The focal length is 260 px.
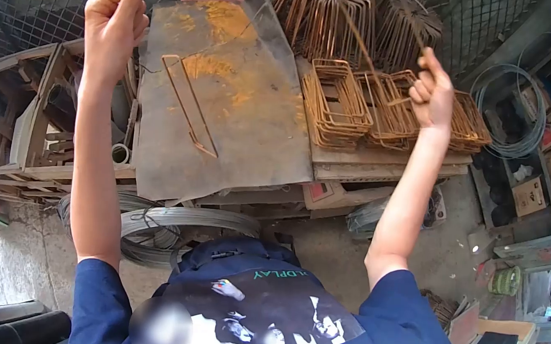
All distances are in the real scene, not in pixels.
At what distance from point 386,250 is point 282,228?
1.09 metres

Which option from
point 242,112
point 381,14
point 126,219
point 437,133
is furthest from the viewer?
point 126,219

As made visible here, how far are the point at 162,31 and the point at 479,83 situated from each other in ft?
7.43

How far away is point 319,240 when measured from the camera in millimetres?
1540

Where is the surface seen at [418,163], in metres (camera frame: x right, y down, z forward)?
(0.229, -0.010, 0.367)

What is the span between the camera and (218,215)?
0.91 metres

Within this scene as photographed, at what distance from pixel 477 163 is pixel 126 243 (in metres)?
2.82

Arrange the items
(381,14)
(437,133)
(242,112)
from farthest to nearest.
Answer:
(381,14) > (242,112) > (437,133)

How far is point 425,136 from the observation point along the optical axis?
0.35 m

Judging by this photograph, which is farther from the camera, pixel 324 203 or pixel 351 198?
pixel 324 203

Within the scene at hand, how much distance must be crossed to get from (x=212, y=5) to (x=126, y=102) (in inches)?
24.81

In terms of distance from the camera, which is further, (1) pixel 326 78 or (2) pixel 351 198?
(2) pixel 351 198

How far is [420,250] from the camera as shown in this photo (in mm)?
1681

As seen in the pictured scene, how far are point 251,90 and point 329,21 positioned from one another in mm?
257

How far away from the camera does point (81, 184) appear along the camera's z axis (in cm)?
22.6

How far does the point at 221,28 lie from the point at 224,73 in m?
0.17

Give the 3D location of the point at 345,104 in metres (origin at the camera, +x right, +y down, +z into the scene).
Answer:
(0.171, -0.162, 0.596)

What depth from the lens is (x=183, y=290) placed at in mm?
324

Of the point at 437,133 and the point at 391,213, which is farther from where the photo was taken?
the point at 391,213

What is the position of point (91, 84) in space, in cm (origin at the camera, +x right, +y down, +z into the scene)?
(-16.7, -7.7, 18.0)

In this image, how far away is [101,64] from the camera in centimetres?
17.0

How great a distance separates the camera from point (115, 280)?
0.859ft

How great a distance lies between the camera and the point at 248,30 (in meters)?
0.65
